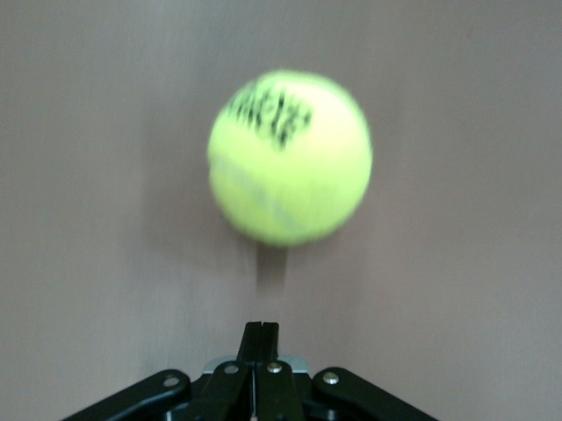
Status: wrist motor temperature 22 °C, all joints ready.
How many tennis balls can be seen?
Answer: There is one tennis ball.
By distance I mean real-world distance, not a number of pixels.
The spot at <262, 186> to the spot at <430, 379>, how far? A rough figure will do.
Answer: 7 inches
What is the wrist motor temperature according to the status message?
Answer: The wrist motor temperature is 22 °C.
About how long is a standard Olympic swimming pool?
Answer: A standard Olympic swimming pool is 50 metres long.
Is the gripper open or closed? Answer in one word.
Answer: Closed
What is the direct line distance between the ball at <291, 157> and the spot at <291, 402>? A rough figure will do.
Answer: 3 inches
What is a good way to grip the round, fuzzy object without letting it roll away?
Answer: Grasp it gently around its middle.
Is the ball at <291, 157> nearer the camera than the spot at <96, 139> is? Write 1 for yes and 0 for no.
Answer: 1
